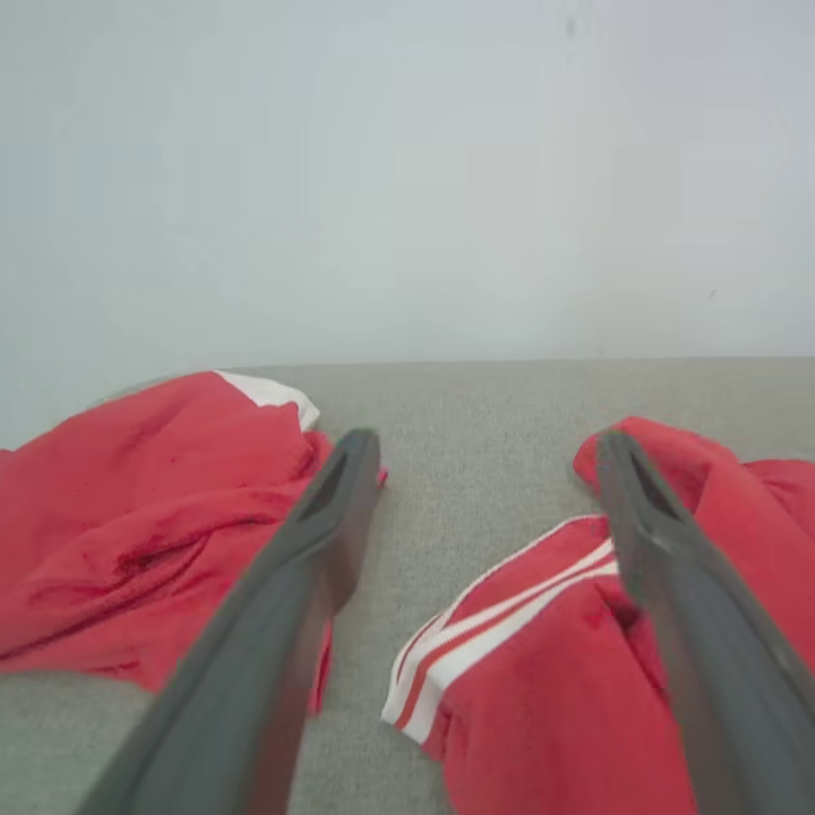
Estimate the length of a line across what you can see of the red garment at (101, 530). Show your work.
True size ≈ 19.2 cm
Endpoints: (1, 670), (214, 373)
Size in pixels = √((214 − 1)² + (670 − 373)²) = 365 px
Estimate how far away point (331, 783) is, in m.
0.18
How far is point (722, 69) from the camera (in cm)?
50.1
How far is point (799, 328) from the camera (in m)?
0.64
